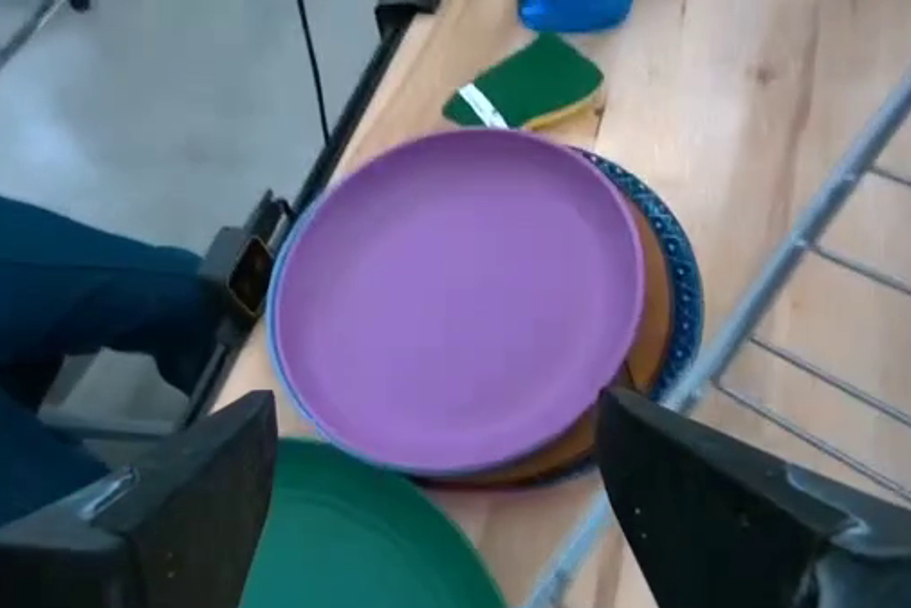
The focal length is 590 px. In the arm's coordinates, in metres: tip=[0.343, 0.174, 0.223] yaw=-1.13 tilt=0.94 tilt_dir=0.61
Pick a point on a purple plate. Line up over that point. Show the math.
Purple plate: pixel (462, 287)
Spot straight below the gripper: (503, 589)
Error right in the picture ≈ -0.005 m
Error up in the picture ≈ 0.153 m
Picture right, in the arm's axes = (cos(yaw), sin(yaw)) = (cos(-1.13), sin(-1.13)) = (0.427, -0.904)
Picture up, in the arm's axes = (-sin(yaw), cos(yaw)) = (0.904, 0.427)
Move = error right × picture right + error up × picture up = -0.005 × (0.427, -0.904) + 0.153 × (0.904, 0.427) = (0.136, 0.070) m
Target = tip + move = (0.343, 0.174) + (0.136, 0.070) = (0.479, 0.244) m
Length of the move = √(0.136² + 0.070²) = 0.153 m
Lined up before the move (within 0.02 m)? 0.153 ≥ 0.02, so no
